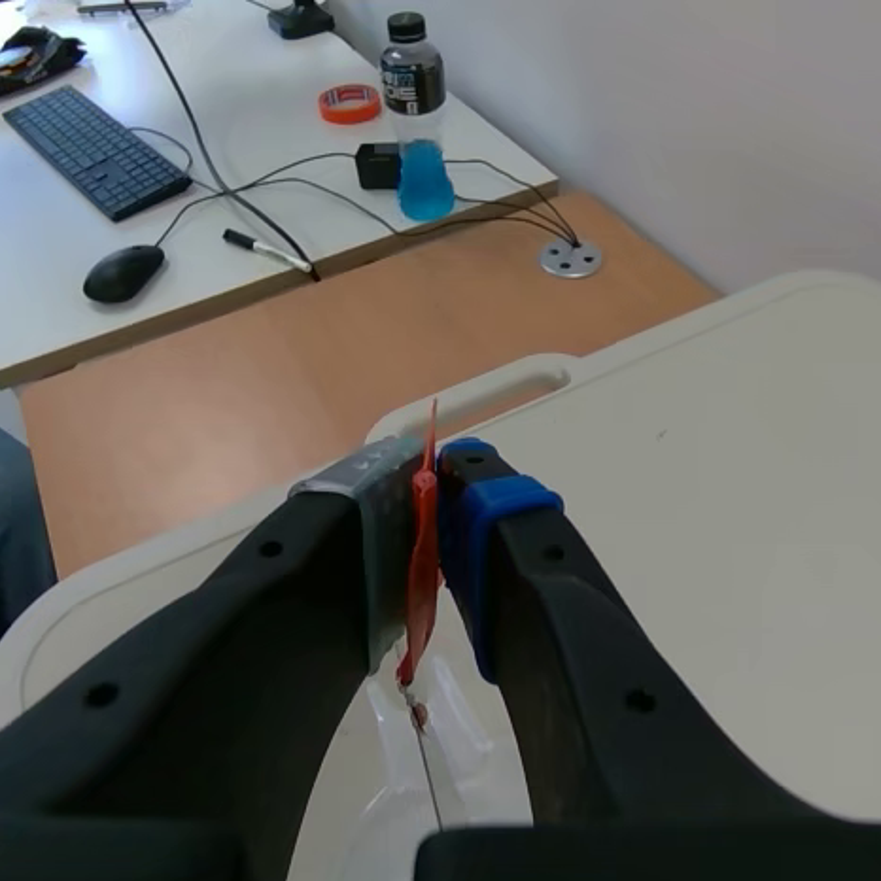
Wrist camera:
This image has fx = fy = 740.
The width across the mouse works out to 6 cm.
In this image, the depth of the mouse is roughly 83 cm.
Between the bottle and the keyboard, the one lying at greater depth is the keyboard.
